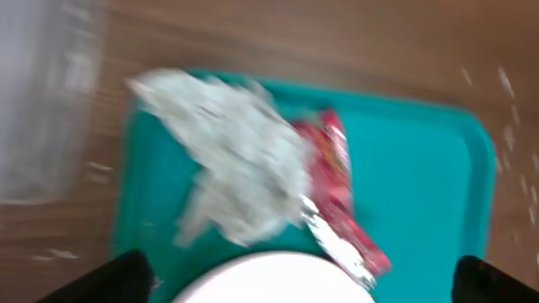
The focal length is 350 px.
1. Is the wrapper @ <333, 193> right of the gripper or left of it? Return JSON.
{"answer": "right"}
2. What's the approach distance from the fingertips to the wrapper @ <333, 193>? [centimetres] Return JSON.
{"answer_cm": 16.3}
